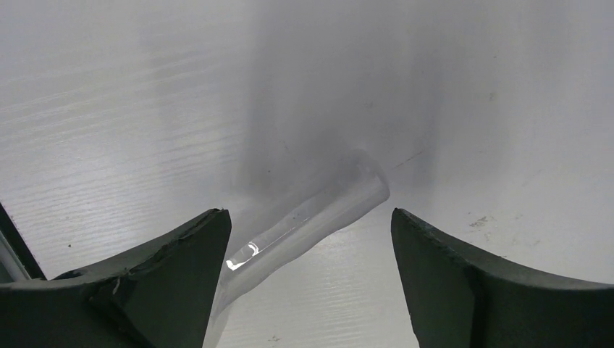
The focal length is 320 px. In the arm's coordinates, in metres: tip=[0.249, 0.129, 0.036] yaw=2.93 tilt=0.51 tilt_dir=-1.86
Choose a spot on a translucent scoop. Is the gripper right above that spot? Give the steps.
Translucent scoop: at (344, 190)
Going straight down, the gripper lands at: (307, 197)
Offset right in the image: about 0.020 m
Offset up in the image: about 0.004 m
Image right, in the arm's axes = (cos(yaw), sin(yaw)) = (cos(2.93), sin(2.93)) = (-0.978, 0.210)
Image up, in the arm's axes = (-sin(yaw), cos(yaw)) = (-0.210, -0.978)
Move = offset right * image right + offset up * image up = 0.020 * (-0.978, 0.210) + 0.004 * (-0.210, -0.978) = (-0.020, 0.000) m
New position = tip + move = (0.249, 0.129) + (-0.020, 0.000) = (0.229, 0.129) m
Distance to move = sqrt((-0.020)^2 + 0.000^2) = 0.02000 m
Lined up (within 0.02 m)? 0.02000 >= 0.02, so no
